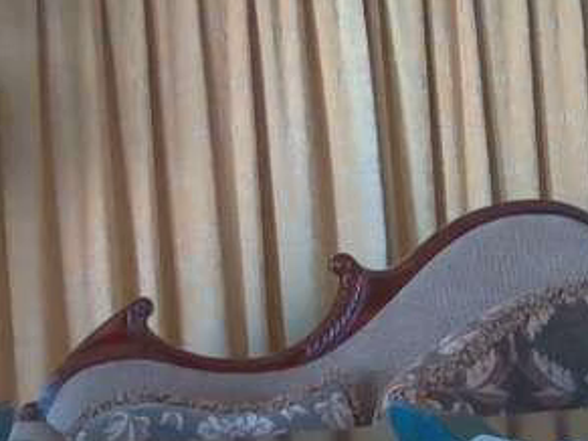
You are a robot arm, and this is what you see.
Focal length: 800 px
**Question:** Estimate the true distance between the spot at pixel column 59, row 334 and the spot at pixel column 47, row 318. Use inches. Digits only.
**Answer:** 2.7

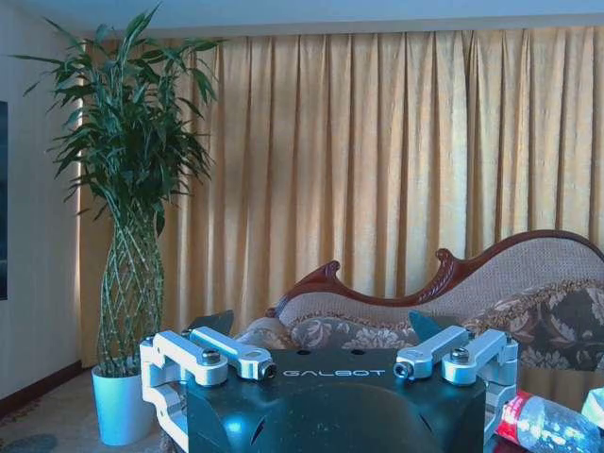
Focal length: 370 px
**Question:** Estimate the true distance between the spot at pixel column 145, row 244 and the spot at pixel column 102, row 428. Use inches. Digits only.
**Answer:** 36.3

